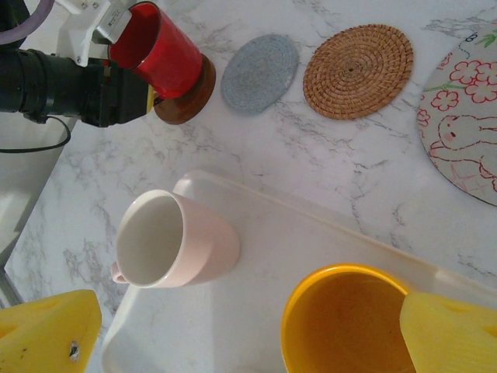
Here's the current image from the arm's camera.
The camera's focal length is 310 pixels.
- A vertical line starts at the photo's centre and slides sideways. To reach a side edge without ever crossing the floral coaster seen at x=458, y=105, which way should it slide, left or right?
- Left
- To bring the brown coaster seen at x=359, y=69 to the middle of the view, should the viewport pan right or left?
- Right
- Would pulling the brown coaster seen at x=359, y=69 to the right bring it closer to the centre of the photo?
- No
